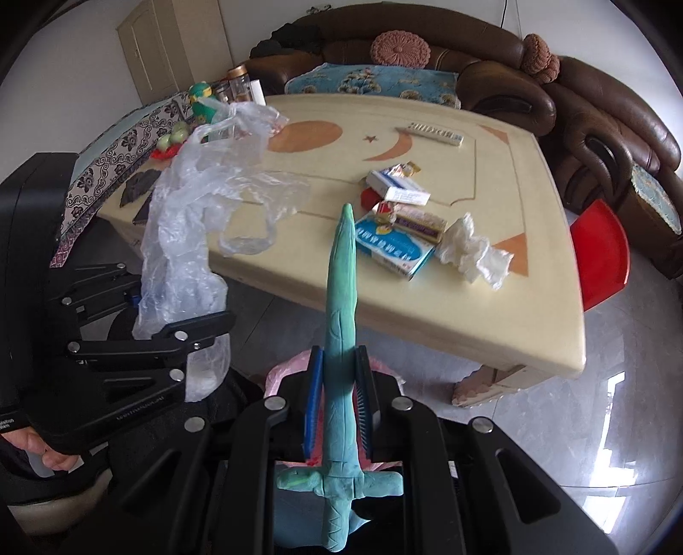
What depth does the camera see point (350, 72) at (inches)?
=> It's about 42.7 in away.
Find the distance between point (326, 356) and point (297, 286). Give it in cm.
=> Straight line: 25.2 cm.
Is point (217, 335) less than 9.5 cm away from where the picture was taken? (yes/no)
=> no
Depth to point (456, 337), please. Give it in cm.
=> I'd estimate 29.6 cm.
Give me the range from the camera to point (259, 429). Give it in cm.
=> Maybe 6.5 cm.
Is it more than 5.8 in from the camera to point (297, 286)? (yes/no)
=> yes
